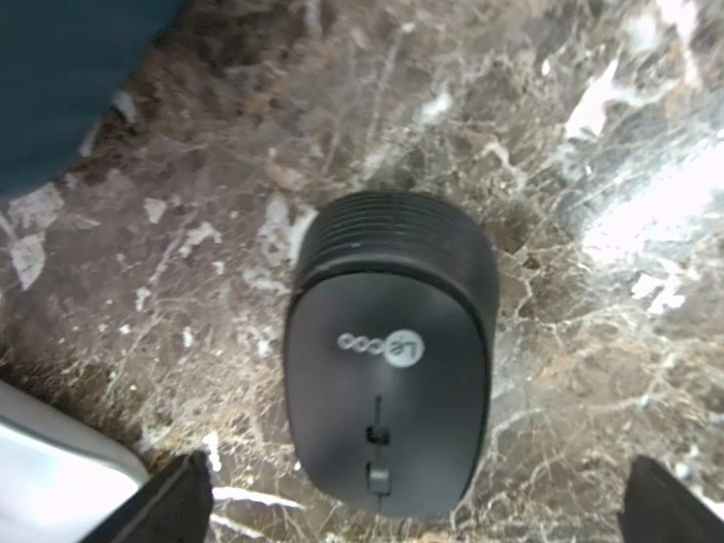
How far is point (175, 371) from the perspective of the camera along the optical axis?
0.546 feet

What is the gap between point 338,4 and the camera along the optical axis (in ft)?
0.38

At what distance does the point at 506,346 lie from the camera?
135 mm

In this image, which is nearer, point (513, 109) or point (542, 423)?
point (513, 109)

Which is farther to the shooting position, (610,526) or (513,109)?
(610,526)

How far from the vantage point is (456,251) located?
0.353 ft

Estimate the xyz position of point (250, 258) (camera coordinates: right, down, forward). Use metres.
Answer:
(-0.034, -0.005, 0.146)

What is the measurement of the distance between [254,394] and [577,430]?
0.11m

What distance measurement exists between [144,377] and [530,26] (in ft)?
0.54

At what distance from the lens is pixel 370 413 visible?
119mm

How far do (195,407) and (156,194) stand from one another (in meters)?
0.07

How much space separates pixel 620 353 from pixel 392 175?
0.09m

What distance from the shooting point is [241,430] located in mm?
169

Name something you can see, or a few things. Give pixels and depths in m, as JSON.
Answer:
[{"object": "black mouse", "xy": [388, 355], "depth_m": 0.110}, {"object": "box", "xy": [20, 7], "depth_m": 0.075}]

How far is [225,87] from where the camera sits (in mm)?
129

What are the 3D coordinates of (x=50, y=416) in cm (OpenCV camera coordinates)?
(-10.6, 4.6, 17.3)

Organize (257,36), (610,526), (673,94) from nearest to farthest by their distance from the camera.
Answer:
(673,94) < (257,36) < (610,526)

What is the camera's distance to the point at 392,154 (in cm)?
12.4
